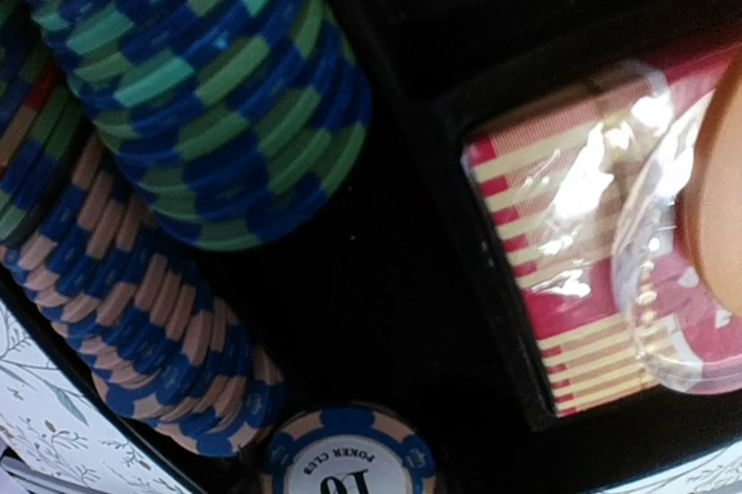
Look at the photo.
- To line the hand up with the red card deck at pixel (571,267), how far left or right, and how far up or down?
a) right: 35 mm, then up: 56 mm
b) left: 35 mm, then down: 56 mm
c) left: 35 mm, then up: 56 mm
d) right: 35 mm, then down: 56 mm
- a
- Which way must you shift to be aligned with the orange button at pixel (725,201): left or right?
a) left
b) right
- b
